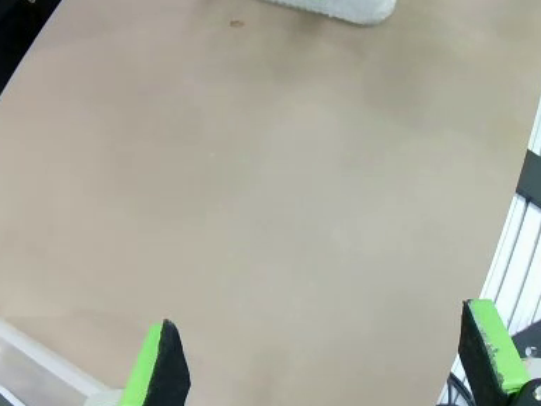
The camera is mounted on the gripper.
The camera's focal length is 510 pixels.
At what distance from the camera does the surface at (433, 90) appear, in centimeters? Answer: Depth: 52.8cm.
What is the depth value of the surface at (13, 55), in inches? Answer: Approximately 28.6in.
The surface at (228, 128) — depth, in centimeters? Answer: That's 53.4cm.
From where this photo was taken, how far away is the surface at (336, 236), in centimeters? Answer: Its depth is about 49.9cm.
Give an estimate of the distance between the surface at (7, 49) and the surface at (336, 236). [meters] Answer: Somewhere around 0.591m.
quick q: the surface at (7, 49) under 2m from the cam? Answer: Yep
